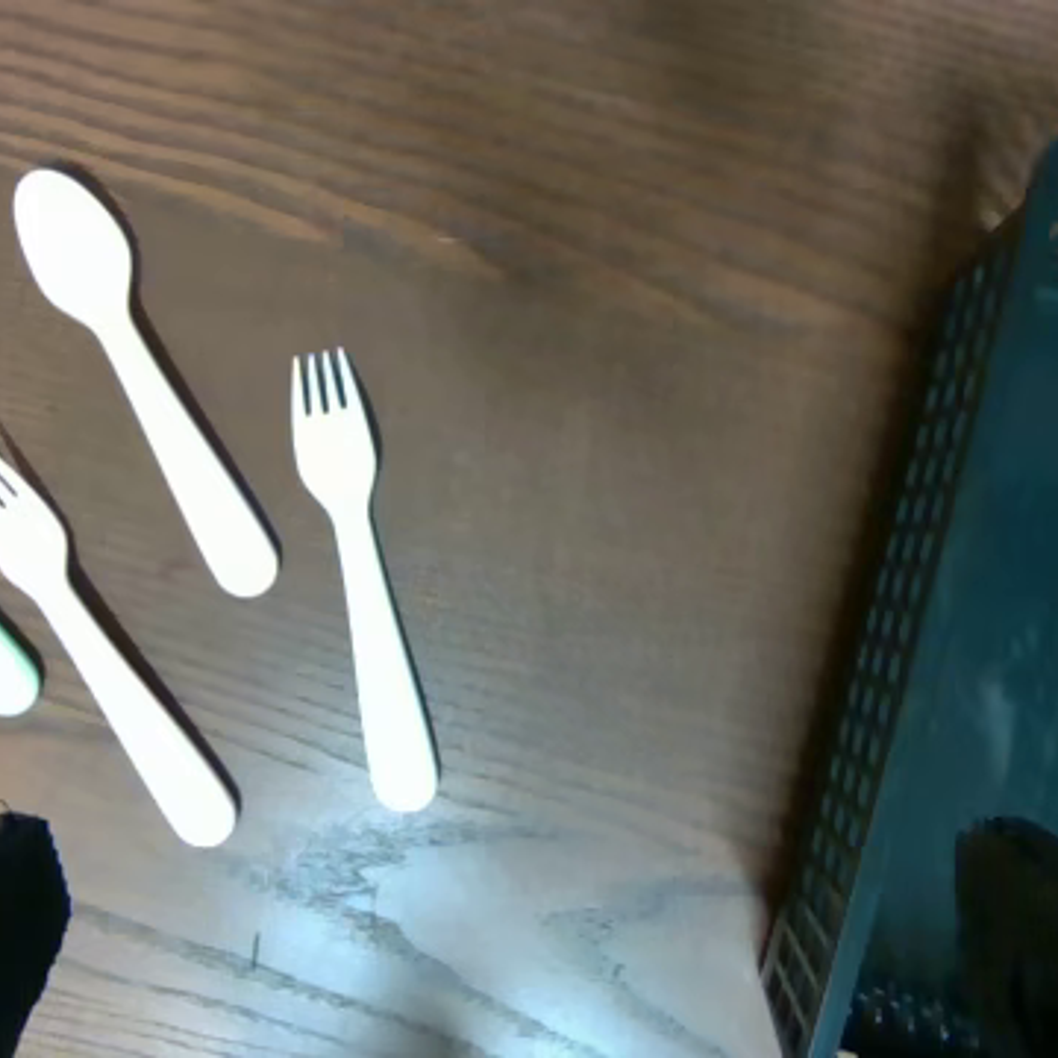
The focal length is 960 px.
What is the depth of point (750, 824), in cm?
33.0
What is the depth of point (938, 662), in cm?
24.7
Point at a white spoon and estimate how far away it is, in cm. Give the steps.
Position in the image: (77, 248)
Opposite edges: (38, 171), (249, 594)
Span in the image = √((249 - 38)² + (594 - 171)²) = 473 px
Real span ≈ 16.1 cm
Depth = focal length · real span / span in the image = 960 · 16.1 / 473 = 32.7 cm
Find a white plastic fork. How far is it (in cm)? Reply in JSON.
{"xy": [10, 515], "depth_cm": 33.0}
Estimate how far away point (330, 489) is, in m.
0.326
